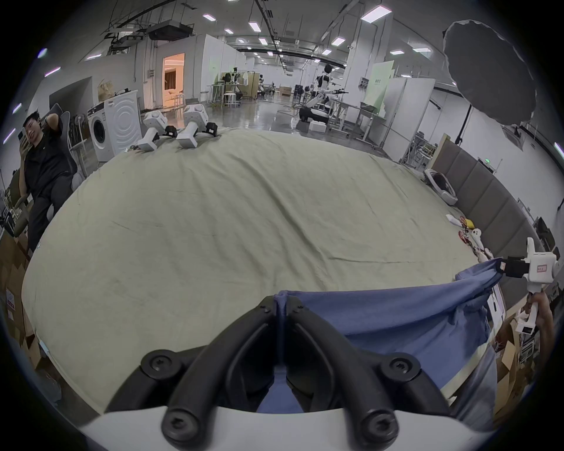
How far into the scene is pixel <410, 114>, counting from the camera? 186.0 cm.
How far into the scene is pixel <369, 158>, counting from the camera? 80.3 cm.
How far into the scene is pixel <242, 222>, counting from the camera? 32.5 cm.
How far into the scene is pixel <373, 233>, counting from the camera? 36.8 cm.
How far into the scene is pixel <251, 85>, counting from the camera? 473.5 cm.
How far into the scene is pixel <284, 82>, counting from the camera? 468.2 cm.
